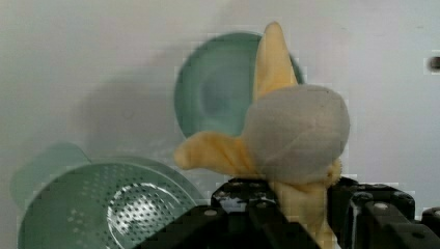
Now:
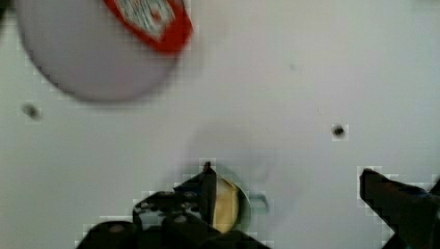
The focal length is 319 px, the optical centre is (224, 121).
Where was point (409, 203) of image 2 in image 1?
on the gripper
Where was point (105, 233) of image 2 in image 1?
on the gripper
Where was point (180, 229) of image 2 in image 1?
on the gripper
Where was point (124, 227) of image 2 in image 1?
on the gripper
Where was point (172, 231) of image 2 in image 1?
on the gripper
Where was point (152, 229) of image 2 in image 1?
on the gripper
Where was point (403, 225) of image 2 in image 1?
on the gripper
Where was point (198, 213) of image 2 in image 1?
on the gripper
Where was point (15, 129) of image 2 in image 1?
out of view
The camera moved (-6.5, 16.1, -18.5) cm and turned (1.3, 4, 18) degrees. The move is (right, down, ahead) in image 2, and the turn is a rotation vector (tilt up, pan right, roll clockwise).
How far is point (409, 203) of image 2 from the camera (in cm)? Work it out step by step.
In image 1: it moves with the camera, so can't triangulate
Estimated depth ≈ 12.9 cm
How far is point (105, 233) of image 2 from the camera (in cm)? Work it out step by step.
In image 1: it moves with the camera, so can't triangulate
Estimated depth ≈ 9.4 cm
